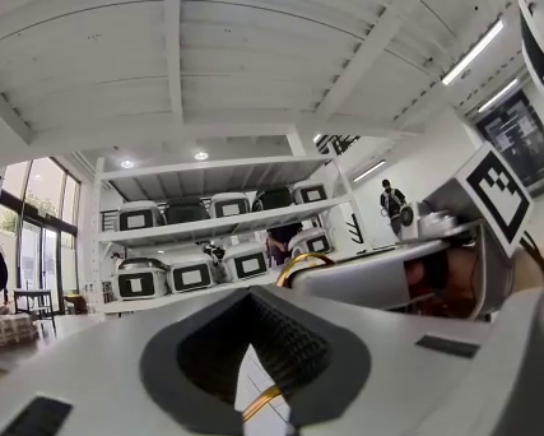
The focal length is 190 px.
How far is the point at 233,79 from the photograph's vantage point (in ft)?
5.183

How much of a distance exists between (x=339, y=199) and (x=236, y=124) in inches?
53.43

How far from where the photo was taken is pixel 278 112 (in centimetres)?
221.4

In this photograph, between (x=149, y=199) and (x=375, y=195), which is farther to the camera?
(x=375, y=195)

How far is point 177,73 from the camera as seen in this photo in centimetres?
115.0

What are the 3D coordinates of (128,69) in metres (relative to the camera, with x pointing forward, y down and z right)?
(1.043, -1.237, -1.172)

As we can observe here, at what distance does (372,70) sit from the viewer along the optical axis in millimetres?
1849

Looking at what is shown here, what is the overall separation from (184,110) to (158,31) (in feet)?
3.027

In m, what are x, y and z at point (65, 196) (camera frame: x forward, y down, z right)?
(3.271, -0.393, -5.278)

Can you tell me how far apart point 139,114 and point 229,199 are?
4.778ft

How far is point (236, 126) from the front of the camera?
6.467 feet

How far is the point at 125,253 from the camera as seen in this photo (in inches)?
51.20

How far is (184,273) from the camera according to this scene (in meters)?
1.082

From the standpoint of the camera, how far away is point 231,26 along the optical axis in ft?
3.398

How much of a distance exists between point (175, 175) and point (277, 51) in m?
1.452

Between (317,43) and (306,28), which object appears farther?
(317,43)

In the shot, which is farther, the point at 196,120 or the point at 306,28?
the point at 196,120

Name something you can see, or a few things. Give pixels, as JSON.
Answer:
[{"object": "gold hanger", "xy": [263, 408]}]
